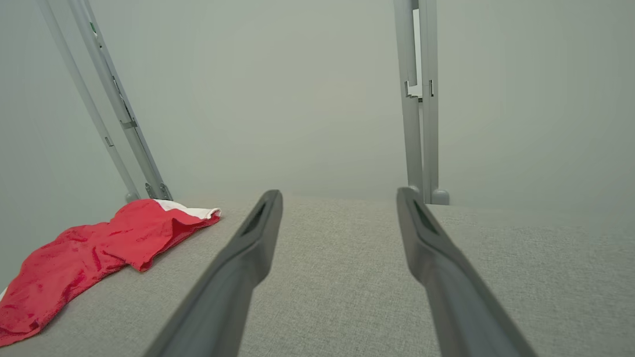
Input: How far into the scene is the spot at pixel (x=269, y=168), counting from the camera (m)? No need to be exact. Reply in plain English.
Output: It's 0.93 meters away.
Input: What's the depth to the garment at pixel (x=78, y=262) (m)? No need to be exact. Reply in plain English.
Output: Looks like 0.45 meters.
Input: The spot at pixel (x=624, y=349) and the spot at pixel (x=178, y=72): which is further from the camera? Reply in plain English.
Output: The spot at pixel (x=178, y=72) lies farther out.
Input: whats closer to the camera the spot at pixel (x=350, y=235) or the spot at pixel (x=98, y=246)
Reply in plain English.
Output: The spot at pixel (x=350, y=235) is in front.
Input: How far back from the lens is the spot at pixel (x=566, y=60) (m)? No need to be exact. Reply in plain English.
Output: It's 0.49 meters away.
Input: Tell me the distance between the camera and the spot at pixel (x=601, y=144). Answer in m. No need to be exact. Reply in plain English.
Output: Roughly 0.52 meters from the viewpoint.
Input: Roughly how far is the spot at pixel (x=566, y=60) from the garment at pixel (x=78, y=262) in the actual scene (m)? No need to be exact. Reply in plain English.
Output: Just about 0.90 meters.
